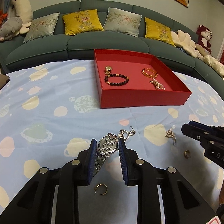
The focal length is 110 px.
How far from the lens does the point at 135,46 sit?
0.783 metres

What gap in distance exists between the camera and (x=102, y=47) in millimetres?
739

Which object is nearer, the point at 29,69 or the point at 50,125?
the point at 50,125

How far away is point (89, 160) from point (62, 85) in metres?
0.231

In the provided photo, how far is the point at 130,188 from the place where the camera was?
123mm

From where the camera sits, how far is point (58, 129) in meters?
0.172

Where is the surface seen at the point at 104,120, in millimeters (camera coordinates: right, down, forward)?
(-14, 16, 197)

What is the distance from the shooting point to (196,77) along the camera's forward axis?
3.068 ft

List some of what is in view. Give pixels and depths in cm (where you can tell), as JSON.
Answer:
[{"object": "red tray", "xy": [142, 100], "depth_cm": 21.6}, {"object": "gold watch", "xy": [108, 69], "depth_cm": 29.7}, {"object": "dark bead bracelet", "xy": [116, 79]}, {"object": "green sofa", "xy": [73, 45], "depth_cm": 69.7}, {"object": "silver watch", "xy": [106, 148], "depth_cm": 12.1}, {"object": "gold bangle", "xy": [149, 72]}]

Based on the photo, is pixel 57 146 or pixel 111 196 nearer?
pixel 111 196

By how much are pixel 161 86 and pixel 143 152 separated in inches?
7.86

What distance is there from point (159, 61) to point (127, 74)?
0.154m

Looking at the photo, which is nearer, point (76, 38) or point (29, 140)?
point (29, 140)

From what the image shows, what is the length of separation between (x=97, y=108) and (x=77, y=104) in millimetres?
45

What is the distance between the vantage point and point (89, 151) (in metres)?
0.092

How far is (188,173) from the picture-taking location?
138 millimetres

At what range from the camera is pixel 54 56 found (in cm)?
71.1

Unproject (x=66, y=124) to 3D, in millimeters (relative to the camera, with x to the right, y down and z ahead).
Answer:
(-83, 21, 181)
